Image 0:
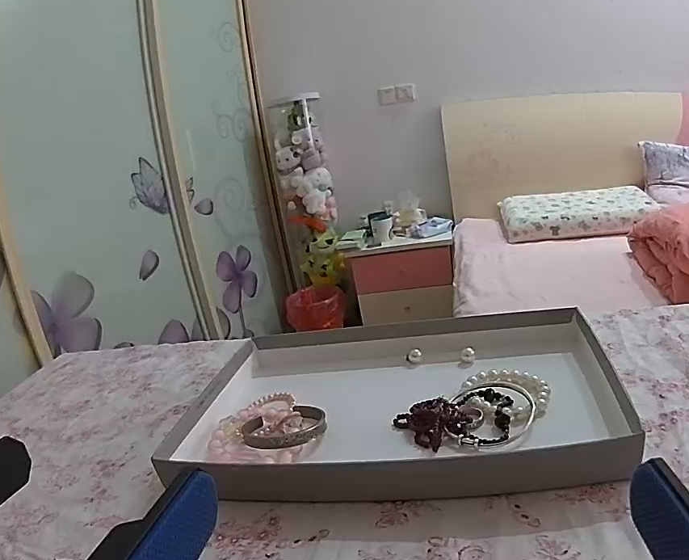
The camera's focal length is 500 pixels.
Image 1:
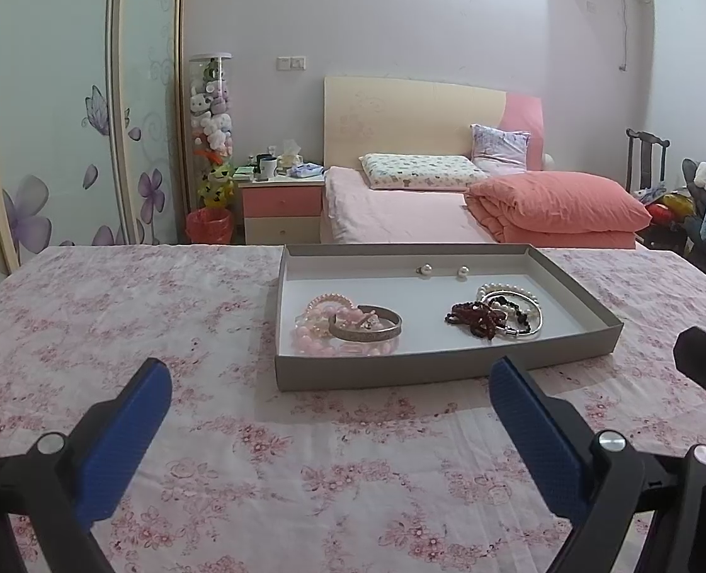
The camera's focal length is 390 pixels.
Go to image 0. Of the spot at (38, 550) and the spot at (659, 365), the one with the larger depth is the spot at (659, 365).
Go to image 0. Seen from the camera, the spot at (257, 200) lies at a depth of 232.5 centimeters.
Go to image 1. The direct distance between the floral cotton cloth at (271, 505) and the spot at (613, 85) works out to 333.1 centimeters.
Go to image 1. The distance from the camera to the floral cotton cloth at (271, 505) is 19.5 centimeters.
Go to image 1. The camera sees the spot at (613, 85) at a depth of 219.7 centimeters.
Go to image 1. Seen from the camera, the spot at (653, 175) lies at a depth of 212.2 centimeters.
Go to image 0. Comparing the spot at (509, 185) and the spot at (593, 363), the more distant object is the spot at (509, 185).
